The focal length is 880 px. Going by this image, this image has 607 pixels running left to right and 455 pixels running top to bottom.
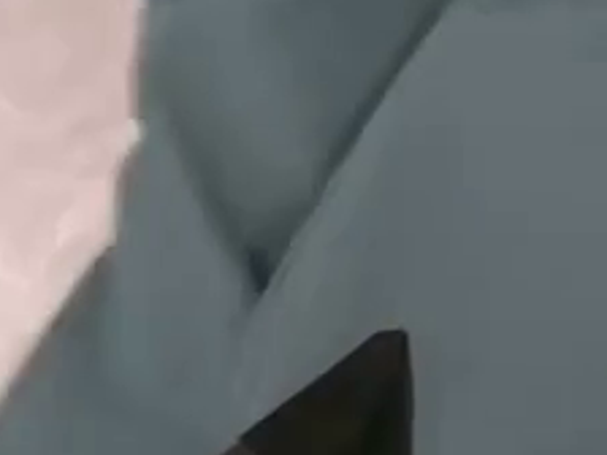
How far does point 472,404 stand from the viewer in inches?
8.60

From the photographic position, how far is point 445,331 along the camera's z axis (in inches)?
8.81

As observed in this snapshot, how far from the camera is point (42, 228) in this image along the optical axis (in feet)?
0.865

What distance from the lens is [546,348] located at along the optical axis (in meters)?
0.219

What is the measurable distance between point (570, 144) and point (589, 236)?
26 mm

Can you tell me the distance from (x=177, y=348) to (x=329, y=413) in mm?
147

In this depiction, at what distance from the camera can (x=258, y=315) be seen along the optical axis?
8.77 inches

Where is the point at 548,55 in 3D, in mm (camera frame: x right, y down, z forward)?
(69, -48, 239)

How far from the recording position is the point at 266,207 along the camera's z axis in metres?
0.231

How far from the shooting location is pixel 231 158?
0.230 m

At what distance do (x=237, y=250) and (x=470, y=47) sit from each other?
85 millimetres

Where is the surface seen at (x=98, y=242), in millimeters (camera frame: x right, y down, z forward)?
(-56, 4, 259)

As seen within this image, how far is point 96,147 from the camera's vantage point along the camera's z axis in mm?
268

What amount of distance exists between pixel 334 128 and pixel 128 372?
81 millimetres

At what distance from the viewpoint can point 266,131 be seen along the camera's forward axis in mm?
230

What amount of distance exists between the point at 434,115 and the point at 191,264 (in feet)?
0.247

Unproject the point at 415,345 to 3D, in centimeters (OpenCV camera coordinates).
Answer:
(2.9, 3.0, 22.3)

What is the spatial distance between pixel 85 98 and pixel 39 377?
84mm
